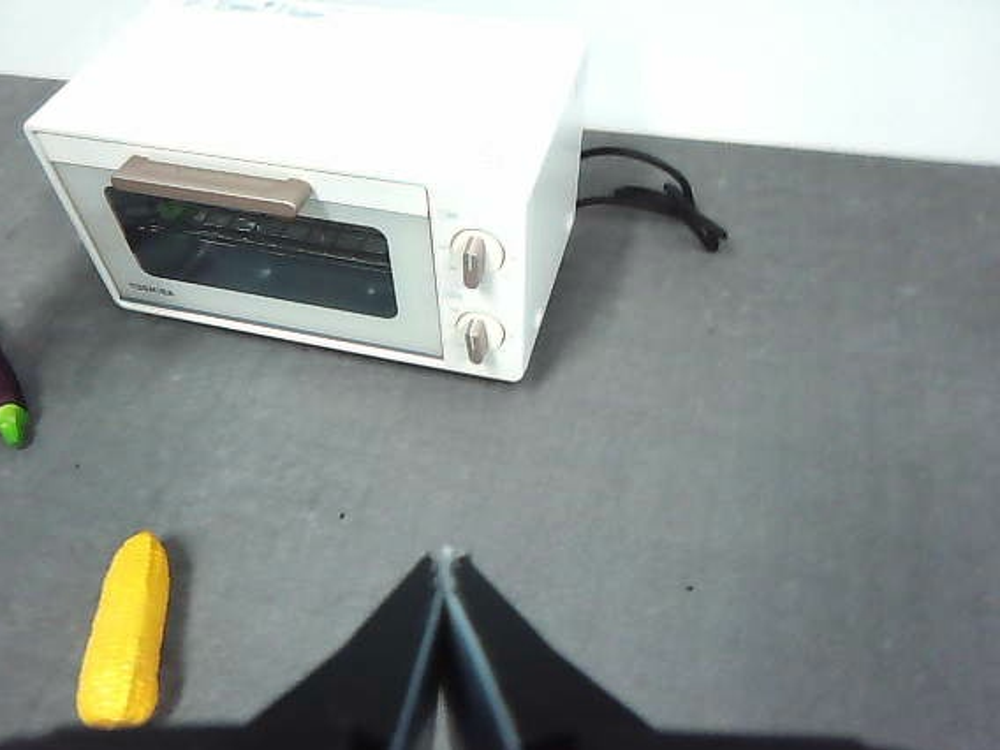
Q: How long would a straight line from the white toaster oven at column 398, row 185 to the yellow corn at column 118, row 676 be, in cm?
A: 34.3 cm
